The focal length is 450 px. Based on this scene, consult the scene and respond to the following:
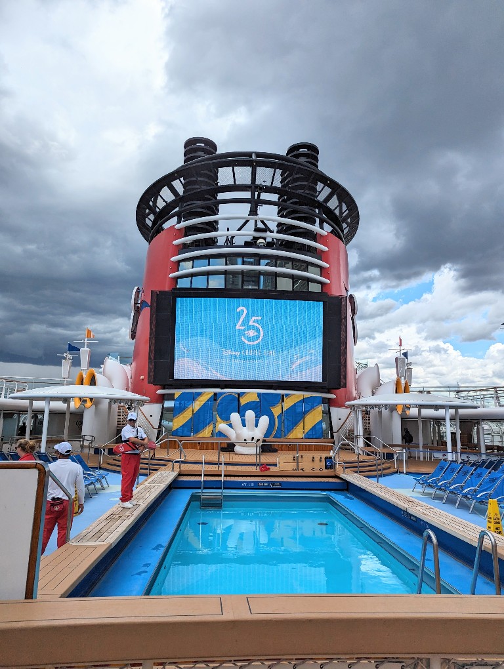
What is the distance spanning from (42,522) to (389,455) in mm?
19334

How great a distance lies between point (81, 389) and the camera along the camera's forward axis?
1551 cm

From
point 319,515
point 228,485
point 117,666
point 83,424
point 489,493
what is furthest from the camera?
point 83,424

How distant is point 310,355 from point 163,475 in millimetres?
12502

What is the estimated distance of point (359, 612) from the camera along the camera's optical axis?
2084mm

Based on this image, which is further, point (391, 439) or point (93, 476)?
point (391, 439)

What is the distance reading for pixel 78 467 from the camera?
595 cm

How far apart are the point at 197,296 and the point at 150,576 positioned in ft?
58.9

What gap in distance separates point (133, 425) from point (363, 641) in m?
6.61

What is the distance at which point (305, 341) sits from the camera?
2375 cm

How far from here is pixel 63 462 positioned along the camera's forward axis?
5.95 meters

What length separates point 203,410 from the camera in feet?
74.7

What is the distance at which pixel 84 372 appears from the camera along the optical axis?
1992cm

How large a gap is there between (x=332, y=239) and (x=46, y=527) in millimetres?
25661

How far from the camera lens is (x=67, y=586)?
4.30 metres

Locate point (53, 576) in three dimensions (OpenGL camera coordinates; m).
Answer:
(-2.03, -2.47, -4.57)

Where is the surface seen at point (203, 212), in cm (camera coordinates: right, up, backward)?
(-339, 861, -3141)

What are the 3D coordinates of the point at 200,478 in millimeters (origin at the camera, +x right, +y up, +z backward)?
(-1606, -4492, -13930)

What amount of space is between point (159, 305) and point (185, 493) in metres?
12.3

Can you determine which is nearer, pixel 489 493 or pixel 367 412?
pixel 489 493

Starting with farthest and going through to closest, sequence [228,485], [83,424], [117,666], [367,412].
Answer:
1. [367,412]
2. [83,424]
3. [228,485]
4. [117,666]

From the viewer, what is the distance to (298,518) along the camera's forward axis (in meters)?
11.1

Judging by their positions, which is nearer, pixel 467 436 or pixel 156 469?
pixel 156 469
